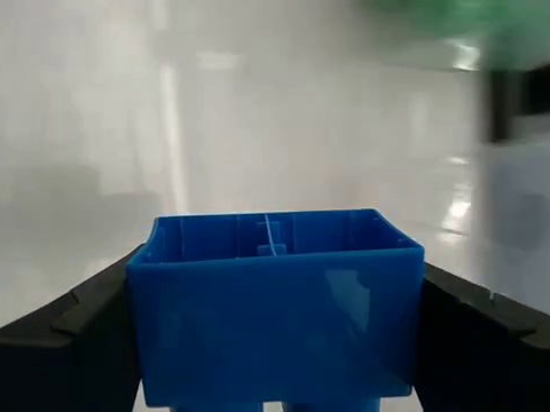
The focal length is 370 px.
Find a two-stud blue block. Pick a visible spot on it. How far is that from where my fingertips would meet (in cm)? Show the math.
Where the fingertips would meet: at (266, 271), depth ≈ 10.9 cm
Two-stud blue block: at (274, 293), depth ≈ 7.9 cm
Forward = object depth − fingertip depth = 7.9 − 10.9 = -3.0 cm
Right of the fingertips ≈ -0.1 cm
Down from the fingertips ≈ 0.0 cm
Total distance = √(forward² + right² + down²) = √((-3.0)² + (-0.1)² + 0.0²) = 3.0 cm
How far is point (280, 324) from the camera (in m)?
0.081
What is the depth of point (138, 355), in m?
0.082
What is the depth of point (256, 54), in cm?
25.8
